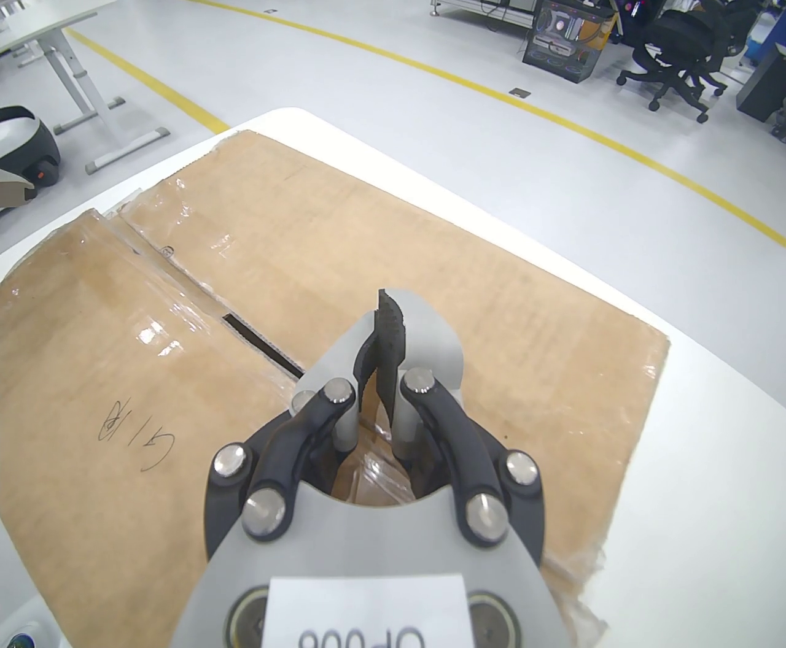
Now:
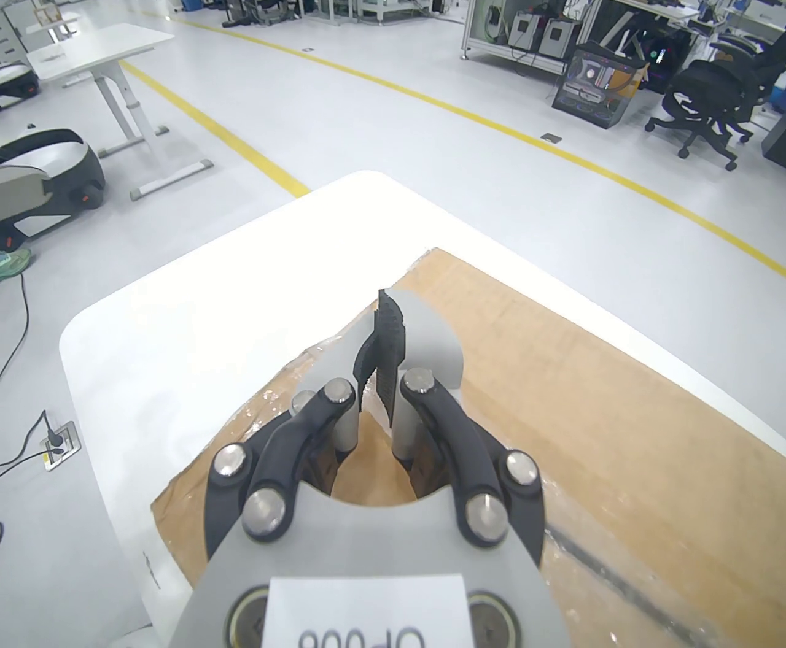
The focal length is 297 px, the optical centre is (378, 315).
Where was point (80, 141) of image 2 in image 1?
[31, 116]
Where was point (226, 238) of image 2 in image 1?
[139, 179]
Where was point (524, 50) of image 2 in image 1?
[494, 4]
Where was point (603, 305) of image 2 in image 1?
[563, 256]
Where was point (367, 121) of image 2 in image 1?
[330, 81]
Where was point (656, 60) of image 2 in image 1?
[630, 13]
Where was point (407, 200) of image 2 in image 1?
[325, 135]
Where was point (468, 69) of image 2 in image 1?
[438, 25]
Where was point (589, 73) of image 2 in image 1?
[559, 25]
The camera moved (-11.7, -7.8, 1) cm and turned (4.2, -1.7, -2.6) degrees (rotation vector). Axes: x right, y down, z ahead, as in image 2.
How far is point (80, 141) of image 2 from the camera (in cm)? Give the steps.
In image 1: (31, 116)
Lens distortion: too large to triangulate
Estimated depth ≈ 142.0 cm
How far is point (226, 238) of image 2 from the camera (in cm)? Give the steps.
In image 1: (139, 179)
Lens distortion: too large to triangulate
Estimated depth ≈ 48.1 cm
